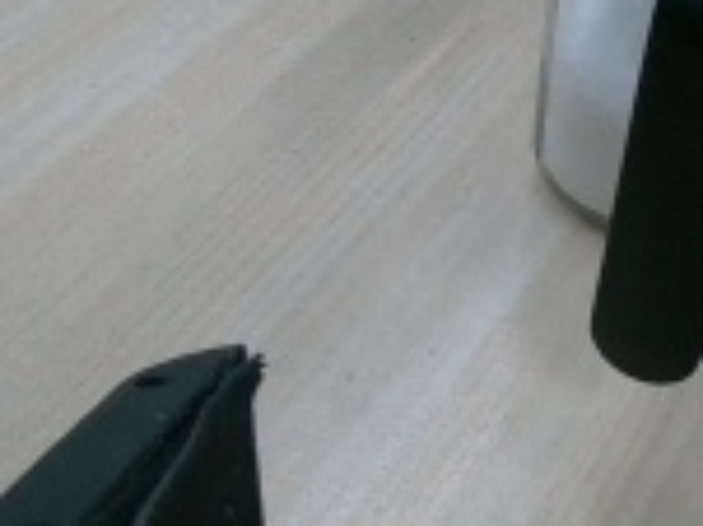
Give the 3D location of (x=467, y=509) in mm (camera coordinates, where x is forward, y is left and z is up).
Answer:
(140, -16, -35)

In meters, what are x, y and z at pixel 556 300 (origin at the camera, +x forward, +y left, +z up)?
(0.161, -0.033, -0.006)

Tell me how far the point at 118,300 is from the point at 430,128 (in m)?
0.062

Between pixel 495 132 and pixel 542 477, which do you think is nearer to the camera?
pixel 542 477

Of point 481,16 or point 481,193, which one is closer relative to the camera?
point 481,193

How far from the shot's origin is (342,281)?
16.7 cm

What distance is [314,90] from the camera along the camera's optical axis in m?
0.195

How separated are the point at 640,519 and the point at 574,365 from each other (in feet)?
0.088

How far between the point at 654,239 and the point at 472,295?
0.052 metres

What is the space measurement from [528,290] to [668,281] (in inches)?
1.85

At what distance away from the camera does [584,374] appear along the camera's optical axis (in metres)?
0.152

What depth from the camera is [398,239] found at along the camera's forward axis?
0.171 metres

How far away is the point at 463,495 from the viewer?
141 mm

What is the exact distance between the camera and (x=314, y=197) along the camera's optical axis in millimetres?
178

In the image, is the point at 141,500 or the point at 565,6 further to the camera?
the point at 565,6

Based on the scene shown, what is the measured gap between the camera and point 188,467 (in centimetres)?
8.1

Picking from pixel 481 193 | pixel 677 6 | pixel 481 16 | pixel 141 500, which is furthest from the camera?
pixel 481 16

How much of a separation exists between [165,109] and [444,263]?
0.199ft

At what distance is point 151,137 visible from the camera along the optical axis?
7.44 inches

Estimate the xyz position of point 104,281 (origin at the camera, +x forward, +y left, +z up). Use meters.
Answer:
(0.169, 0.038, -0.003)

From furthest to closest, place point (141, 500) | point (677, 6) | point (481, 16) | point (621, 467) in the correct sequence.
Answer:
1. point (481, 16)
2. point (621, 467)
3. point (677, 6)
4. point (141, 500)

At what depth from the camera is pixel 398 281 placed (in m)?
0.166
